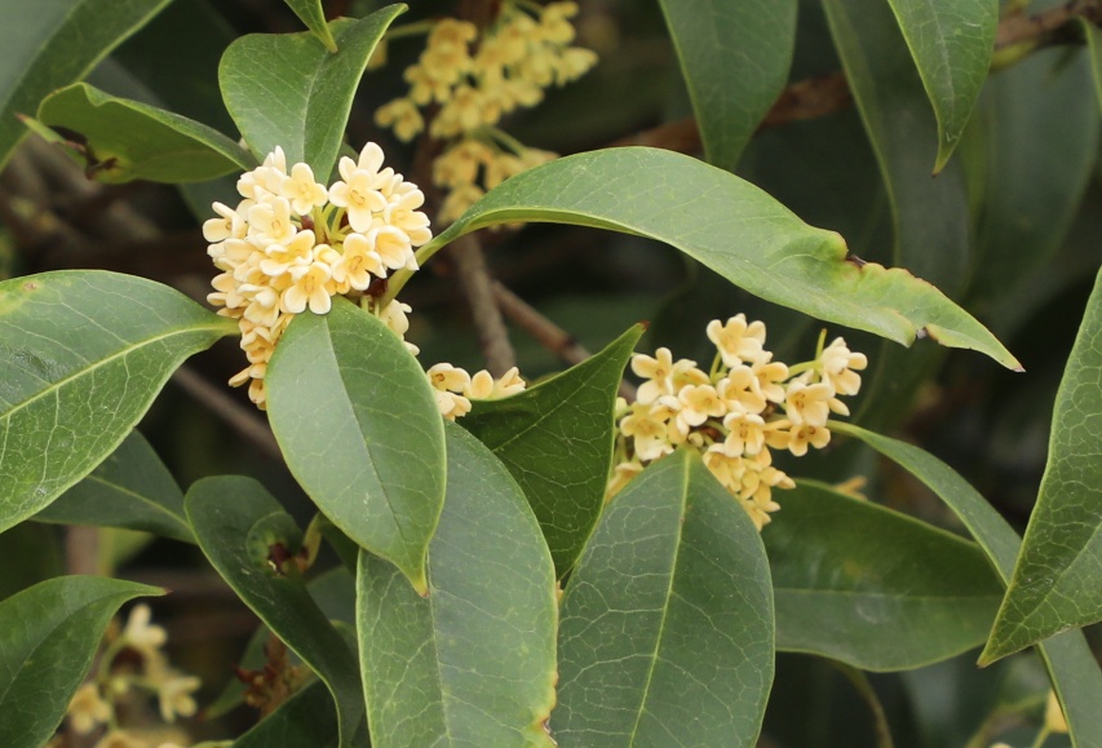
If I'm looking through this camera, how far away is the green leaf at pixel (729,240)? Close to 328 millimeters.
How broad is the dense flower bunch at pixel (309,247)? Around 40 millimeters across.
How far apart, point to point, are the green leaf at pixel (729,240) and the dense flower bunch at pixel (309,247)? Best guess: 72 millimeters.
